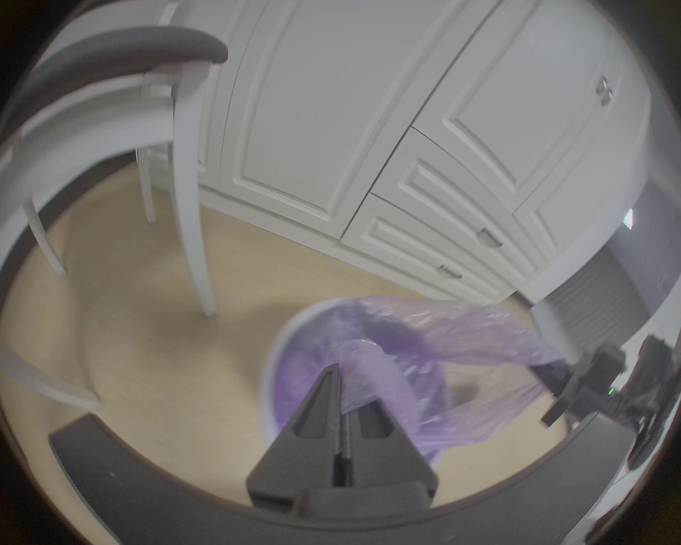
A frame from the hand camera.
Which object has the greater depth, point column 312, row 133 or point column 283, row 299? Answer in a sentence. Of the two, point column 312, row 133 and point column 283, row 299, the farther is point column 283, row 299.
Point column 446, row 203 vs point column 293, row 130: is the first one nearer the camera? Nope
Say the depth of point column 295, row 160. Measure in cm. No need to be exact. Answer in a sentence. The distance between the camera and point column 295, row 160 comes out to 39 cm.
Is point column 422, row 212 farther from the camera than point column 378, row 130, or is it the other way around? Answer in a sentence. When point column 422, row 212 and point column 378, row 130 are compared by camera distance, the farther is point column 422, row 212.
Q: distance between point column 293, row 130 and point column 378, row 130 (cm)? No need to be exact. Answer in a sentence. A straight line from point column 293, row 130 to point column 378, row 130 would be 19 cm long.
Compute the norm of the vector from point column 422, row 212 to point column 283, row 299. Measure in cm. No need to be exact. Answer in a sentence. The distance from point column 422, row 212 to point column 283, row 299 is 43 cm.
